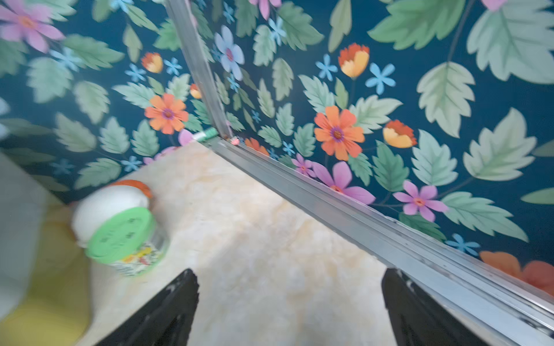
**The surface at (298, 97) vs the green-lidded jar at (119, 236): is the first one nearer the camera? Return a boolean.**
false

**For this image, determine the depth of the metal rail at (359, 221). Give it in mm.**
285 mm from the camera.

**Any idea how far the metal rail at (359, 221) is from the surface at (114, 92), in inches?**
Looks like 20.0 in.

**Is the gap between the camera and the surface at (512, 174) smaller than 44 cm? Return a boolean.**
true

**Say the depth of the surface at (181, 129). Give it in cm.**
It's roughly 49.6 cm from the lens.

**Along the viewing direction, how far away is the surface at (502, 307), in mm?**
192 mm, roughly.

